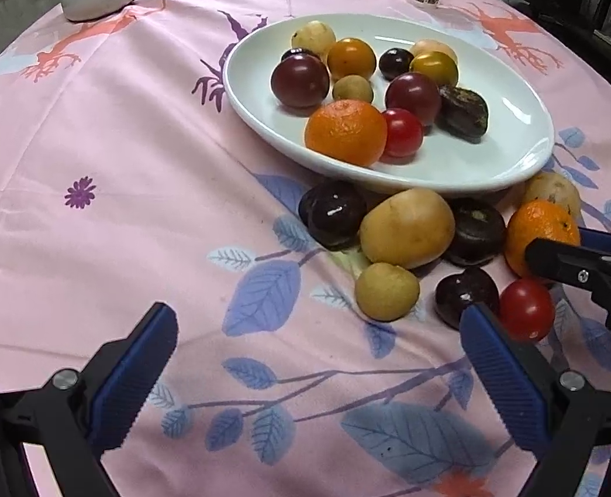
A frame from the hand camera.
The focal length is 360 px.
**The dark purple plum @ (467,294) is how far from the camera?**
About 15.1 centimeters.

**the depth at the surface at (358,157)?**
About 18.2 centimeters.

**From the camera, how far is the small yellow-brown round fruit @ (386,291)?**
About 15.1 centimeters.

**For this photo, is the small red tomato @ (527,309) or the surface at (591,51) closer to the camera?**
The small red tomato @ (527,309).

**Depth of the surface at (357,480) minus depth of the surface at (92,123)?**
About -12.3 centimeters.

